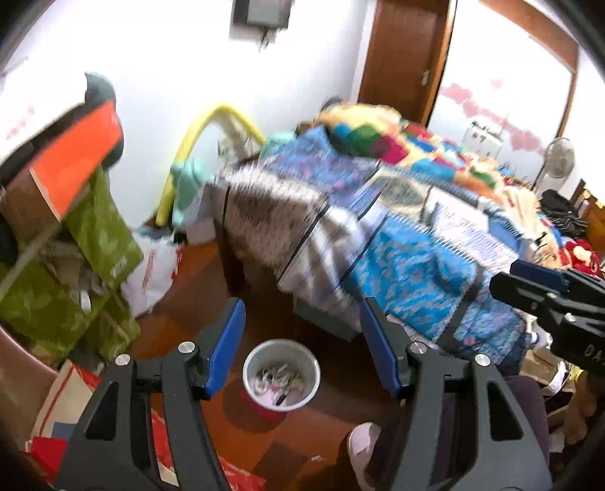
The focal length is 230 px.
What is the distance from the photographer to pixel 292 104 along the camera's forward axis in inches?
61.47

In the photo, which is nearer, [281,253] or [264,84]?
[281,253]

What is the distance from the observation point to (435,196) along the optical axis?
586 mm

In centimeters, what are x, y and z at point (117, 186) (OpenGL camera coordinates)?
(-73.7, 22.7, -68.1)

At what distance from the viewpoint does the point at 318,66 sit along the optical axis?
1.568m

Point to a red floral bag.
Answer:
[163, 443]

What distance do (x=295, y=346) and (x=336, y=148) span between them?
2.421 ft

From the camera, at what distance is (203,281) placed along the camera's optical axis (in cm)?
82.1

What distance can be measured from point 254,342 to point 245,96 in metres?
1.238

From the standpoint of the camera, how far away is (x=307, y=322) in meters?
0.768

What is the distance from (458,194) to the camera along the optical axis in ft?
2.143

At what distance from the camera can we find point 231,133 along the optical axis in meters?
1.163

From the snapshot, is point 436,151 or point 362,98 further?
point 362,98

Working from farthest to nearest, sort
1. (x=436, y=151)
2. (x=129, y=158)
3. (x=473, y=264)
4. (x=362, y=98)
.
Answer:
1. (x=362, y=98)
2. (x=436, y=151)
3. (x=129, y=158)
4. (x=473, y=264)

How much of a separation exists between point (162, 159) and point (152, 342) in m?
0.748

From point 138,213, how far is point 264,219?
0.760 meters

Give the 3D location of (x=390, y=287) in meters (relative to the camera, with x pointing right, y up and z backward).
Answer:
(0.165, -0.082, -0.413)

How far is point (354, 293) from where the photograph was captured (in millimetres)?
436

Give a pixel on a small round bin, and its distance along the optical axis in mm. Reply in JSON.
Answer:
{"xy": [282, 346], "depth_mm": 540}
